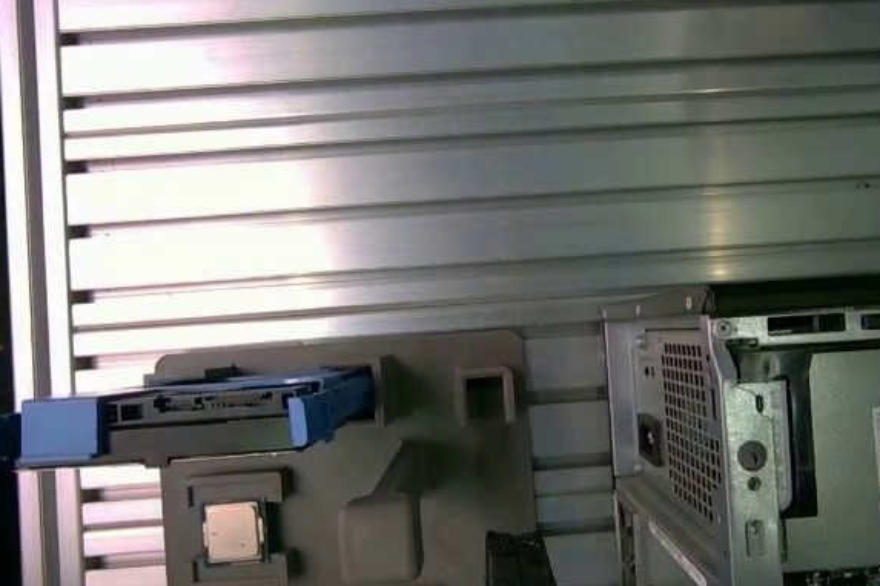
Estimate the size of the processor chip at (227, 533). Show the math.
True size ≈ 3.4 cm
Edges: (203, 533), (263, 533)
Size in the image = 263 − 203 = 60 px
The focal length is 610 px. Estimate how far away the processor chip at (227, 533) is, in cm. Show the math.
Distance = focal length × true size / size in the image = 610 × 3.4 / 60 = 34.6 cm
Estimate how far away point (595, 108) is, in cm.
37.4
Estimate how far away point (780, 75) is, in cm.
37.8
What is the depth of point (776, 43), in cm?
37.8
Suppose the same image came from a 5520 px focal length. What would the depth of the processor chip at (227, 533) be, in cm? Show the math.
Distance = focal length × true size / size in the image = 5520 × 3.4 / 60 = 312.8 cm
